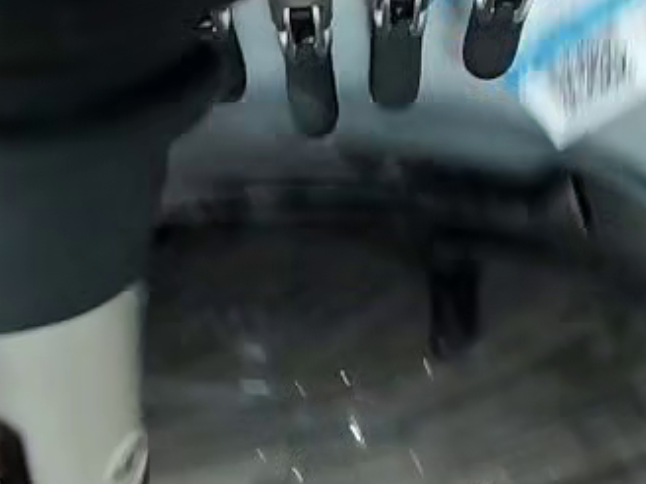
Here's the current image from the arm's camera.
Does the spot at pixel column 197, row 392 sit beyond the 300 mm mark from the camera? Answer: no
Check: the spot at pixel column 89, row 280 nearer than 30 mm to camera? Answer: no
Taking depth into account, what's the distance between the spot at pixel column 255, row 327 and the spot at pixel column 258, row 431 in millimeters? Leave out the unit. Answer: 71
